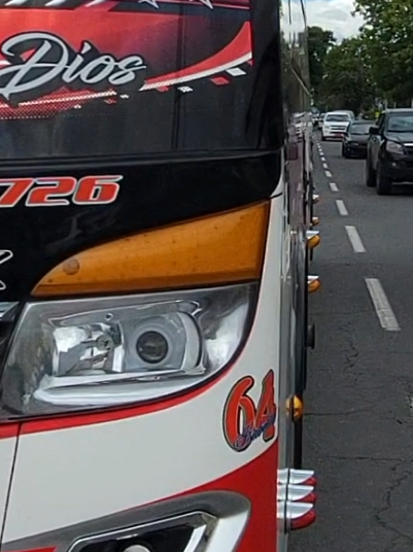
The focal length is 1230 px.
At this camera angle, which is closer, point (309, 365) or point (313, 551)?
point (313, 551)

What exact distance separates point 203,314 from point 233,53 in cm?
58

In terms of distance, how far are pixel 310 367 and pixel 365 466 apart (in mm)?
2472

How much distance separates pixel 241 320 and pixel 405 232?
15116mm

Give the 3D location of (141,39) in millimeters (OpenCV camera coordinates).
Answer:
(-143, -518, 2668)

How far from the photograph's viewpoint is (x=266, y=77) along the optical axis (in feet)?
8.97

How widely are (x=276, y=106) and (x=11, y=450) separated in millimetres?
937

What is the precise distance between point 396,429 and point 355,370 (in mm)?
1594

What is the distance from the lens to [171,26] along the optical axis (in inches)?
106

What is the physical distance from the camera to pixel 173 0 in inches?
106

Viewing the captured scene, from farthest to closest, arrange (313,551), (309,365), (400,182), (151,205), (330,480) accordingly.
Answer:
1. (400,182)
2. (309,365)
3. (330,480)
4. (313,551)
5. (151,205)

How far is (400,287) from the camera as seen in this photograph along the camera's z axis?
12.2m

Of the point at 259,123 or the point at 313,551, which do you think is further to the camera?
the point at 313,551

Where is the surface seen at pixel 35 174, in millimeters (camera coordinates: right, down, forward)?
(-358, -214, 2587)

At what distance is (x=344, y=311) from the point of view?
10.9m

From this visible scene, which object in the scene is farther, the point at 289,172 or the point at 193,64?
the point at 289,172

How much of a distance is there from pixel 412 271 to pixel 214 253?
10.9 meters

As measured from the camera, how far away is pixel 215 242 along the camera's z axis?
8.76 feet

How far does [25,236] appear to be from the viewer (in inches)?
102

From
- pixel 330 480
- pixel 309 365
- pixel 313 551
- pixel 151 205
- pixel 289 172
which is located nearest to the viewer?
pixel 151 205

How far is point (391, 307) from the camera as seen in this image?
11.1 meters

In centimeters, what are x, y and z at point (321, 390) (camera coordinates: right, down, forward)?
(74, 73, 798)

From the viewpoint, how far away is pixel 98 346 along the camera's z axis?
104 inches
